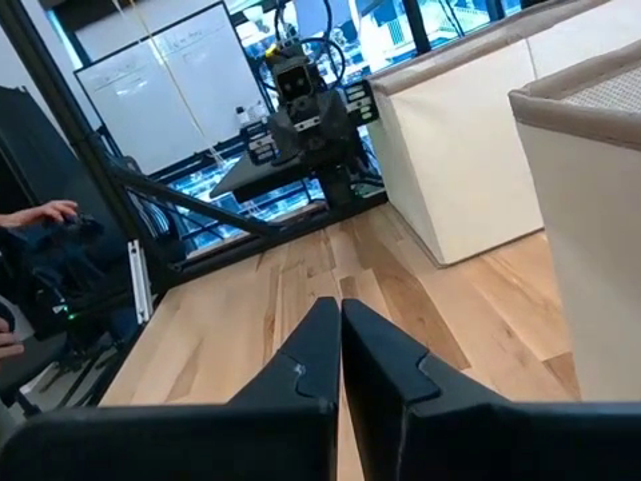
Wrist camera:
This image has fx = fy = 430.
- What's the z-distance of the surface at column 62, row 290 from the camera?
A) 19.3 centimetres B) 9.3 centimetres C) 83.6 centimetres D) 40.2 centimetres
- C
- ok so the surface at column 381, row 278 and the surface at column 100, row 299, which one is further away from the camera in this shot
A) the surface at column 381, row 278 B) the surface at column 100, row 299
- B
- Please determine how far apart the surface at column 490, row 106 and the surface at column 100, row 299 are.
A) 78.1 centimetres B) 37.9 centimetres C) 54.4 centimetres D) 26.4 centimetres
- A
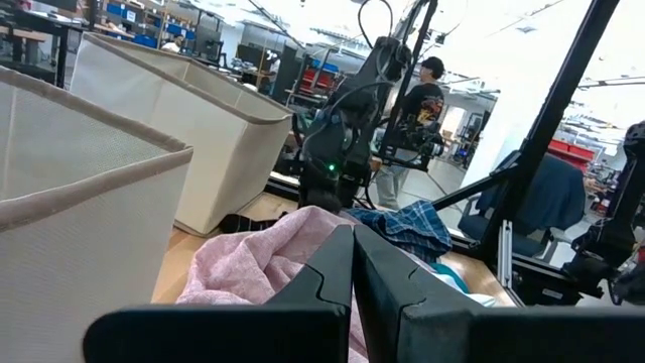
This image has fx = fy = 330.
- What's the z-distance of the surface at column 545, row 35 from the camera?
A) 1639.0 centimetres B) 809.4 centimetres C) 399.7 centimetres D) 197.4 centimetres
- C
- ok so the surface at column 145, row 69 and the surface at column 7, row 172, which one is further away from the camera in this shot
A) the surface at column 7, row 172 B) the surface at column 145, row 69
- B
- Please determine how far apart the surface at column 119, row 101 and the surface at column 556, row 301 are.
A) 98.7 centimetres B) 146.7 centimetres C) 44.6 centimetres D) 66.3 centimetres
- A
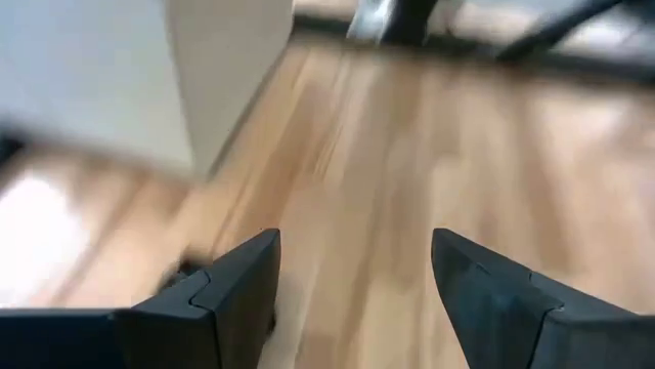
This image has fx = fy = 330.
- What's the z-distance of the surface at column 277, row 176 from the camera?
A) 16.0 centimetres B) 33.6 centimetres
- B
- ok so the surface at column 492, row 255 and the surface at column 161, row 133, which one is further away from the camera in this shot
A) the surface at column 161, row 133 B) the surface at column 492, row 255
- A
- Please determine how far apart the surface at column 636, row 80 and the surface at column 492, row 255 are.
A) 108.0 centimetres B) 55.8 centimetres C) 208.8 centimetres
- B
